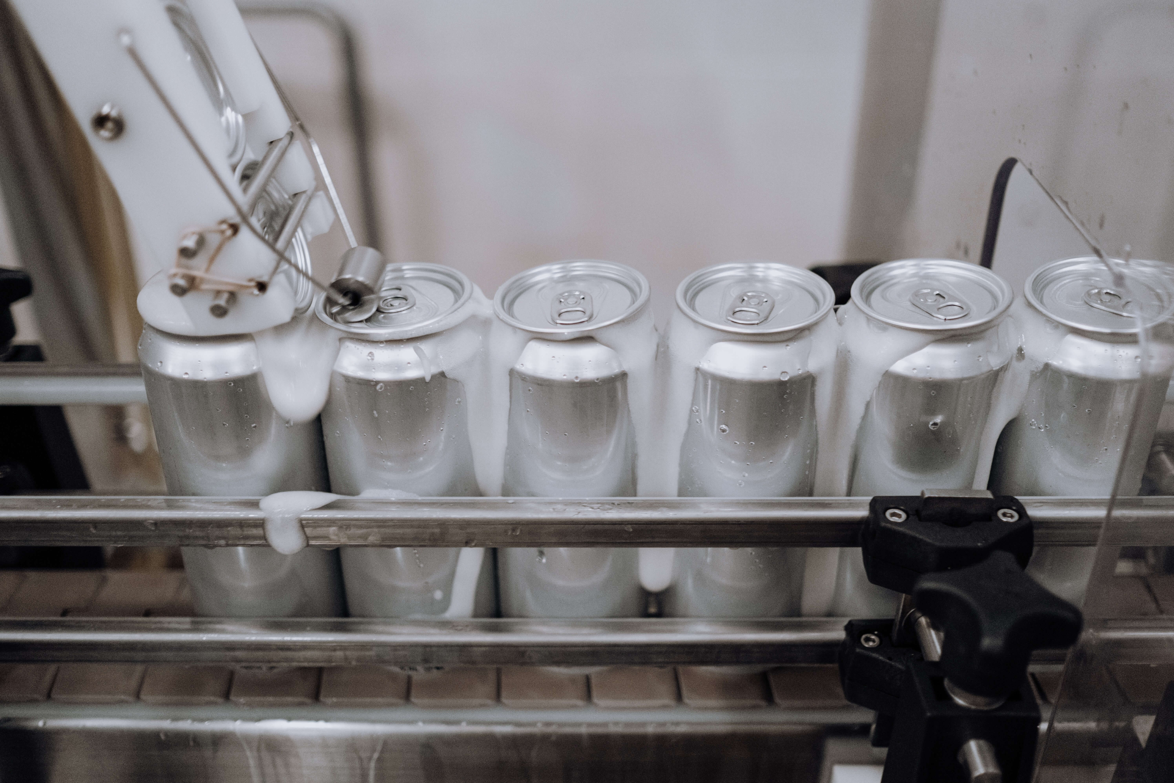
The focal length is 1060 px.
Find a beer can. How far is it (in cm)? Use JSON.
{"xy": [572, 423], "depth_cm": 36.1}
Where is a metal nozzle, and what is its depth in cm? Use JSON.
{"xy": [358, 284], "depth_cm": 35.1}
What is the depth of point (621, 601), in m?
0.41
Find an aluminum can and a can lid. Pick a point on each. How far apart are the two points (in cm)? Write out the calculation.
Aluminum can: at (920, 392), depth ≈ 35.1 cm
Can lid: at (932, 295), depth ≈ 38.1 cm
Offset across the image ≈ 3.7 cm
Depth offset = 38.1 - 35.1 = 3.0 cm
Distance = sqrt(offset across the image^2 + depth offset^2) = sqrt(3.7^2 + 3.0^2) = 4.8 cm
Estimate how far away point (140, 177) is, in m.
0.32
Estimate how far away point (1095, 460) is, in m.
0.36
